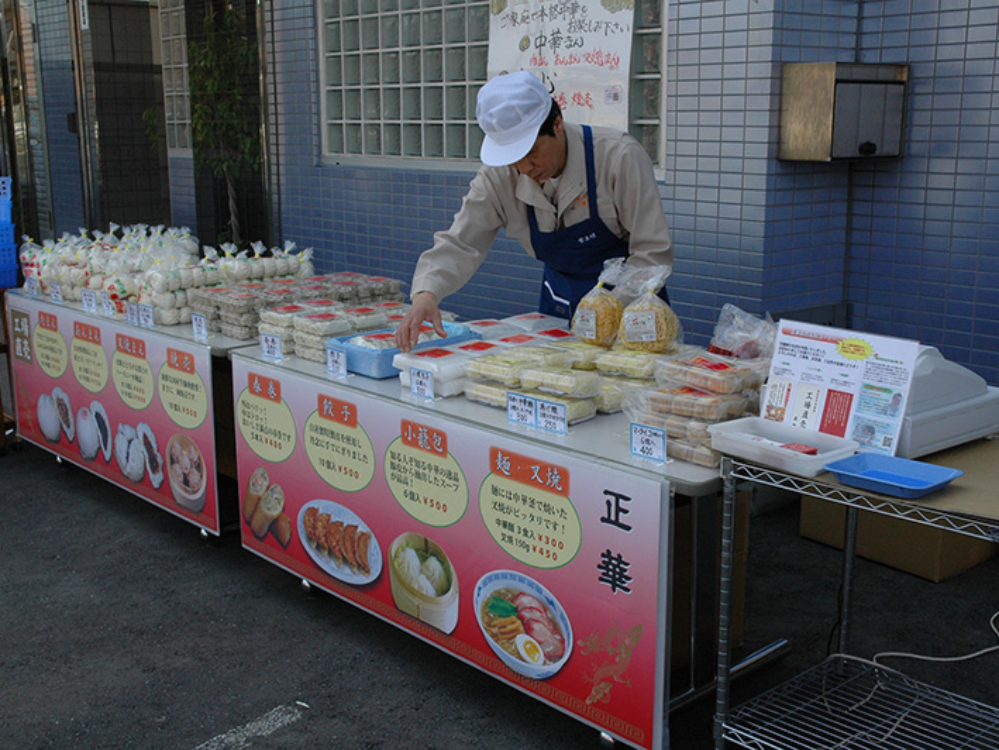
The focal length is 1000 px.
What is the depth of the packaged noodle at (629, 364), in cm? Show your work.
Opposite edges: (595, 359), (655, 367)
True size ≈ 18.9 cm
Size in pixels = √((655 - 595)² + (367 - 359)²) = 61 px
Depth = focal length · true size / size in pixels = 1000 · 18.9 / 61 = 309.8 cm
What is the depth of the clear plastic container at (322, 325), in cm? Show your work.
Opposite edges: (293, 324), (351, 324)
True size ≈ 23.0 cm
Size in pixels = 351 - 293 = 58 px
Depth = focal length · true size / size in pixels = 1000 · 23.0 / 58 = 396.6 cm
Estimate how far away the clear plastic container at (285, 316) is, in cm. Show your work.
Opposite edges: (259, 319), (311, 309)
True size ≈ 21.4 cm
Size in pixels = √((311 - 259)² + (319 - 309)²) = 53 px
Depth = focal length · true size / size in pixels = 1000 · 21.4 / 53 = 403.8 cm
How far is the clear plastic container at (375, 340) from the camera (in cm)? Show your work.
Opposite edges: (348, 342), (395, 336)
True size ≈ 17.2 cm
Size in pixels = √((395 - 348)² + (342 - 336)²) = 47 px
Depth = focal length · true size / size in pixels = 1000 · 17.2 / 47 = 366.0 cm
